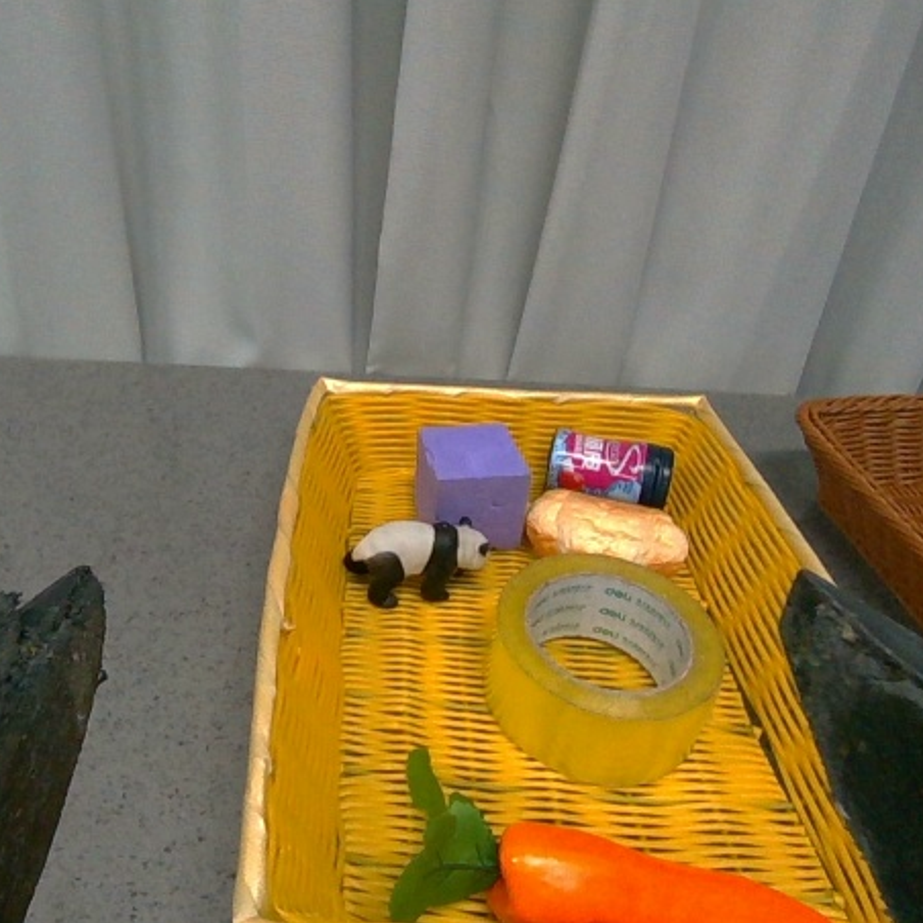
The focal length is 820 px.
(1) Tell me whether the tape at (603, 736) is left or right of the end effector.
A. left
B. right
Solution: B
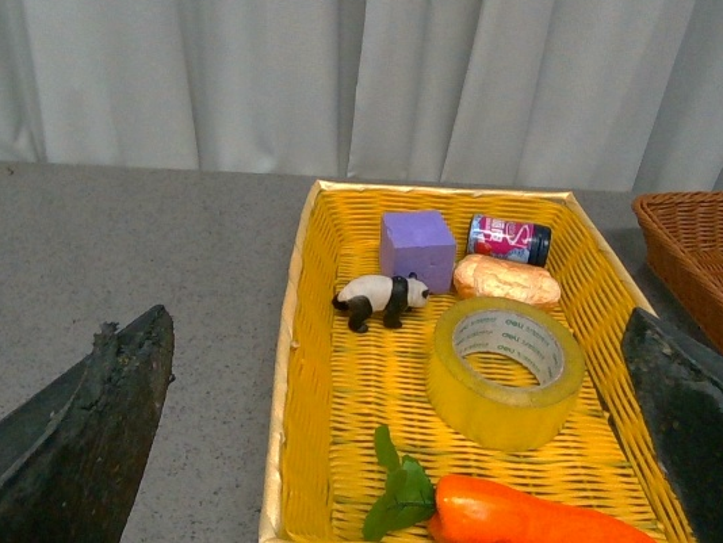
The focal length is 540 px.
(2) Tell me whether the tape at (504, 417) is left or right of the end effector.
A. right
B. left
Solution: A
